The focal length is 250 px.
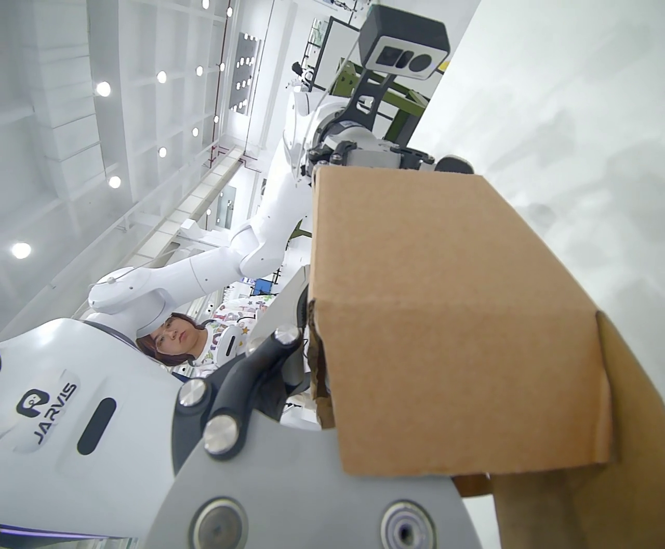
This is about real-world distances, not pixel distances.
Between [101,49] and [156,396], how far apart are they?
474.1 cm

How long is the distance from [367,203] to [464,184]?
51 mm

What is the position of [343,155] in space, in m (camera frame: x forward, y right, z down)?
(0.211, 0.012, -0.088)

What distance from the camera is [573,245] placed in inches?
7.39

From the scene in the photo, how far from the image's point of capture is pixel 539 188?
0.229 m

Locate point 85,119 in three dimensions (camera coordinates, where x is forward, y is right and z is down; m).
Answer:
(3.151, -3.384, -1.921)

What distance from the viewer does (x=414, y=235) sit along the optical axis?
8.3cm

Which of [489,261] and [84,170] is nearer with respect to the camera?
[489,261]

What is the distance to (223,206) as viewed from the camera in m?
5.803

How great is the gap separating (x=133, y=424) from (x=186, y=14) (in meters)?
5.762

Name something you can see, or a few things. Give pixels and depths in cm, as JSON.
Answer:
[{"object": "carton", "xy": [440, 312], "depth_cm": 6.0}]

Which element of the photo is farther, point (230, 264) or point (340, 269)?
point (230, 264)

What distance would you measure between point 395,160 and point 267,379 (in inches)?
8.51

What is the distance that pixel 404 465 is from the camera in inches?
1.94

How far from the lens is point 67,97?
281.1 centimetres

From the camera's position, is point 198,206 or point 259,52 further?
point 198,206

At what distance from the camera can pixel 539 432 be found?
0.052 meters

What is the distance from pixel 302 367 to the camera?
0.084 metres
